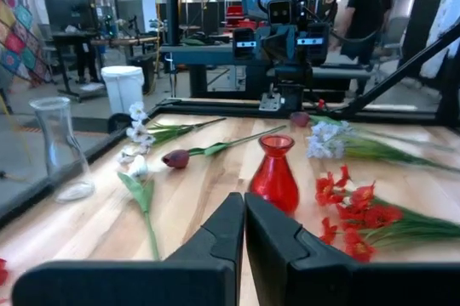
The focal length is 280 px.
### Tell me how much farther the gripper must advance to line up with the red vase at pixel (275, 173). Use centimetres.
21.1 centimetres

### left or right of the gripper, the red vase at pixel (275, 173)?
Right

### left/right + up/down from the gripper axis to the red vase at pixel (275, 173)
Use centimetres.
5.8 centimetres right; 8.0 centimetres down

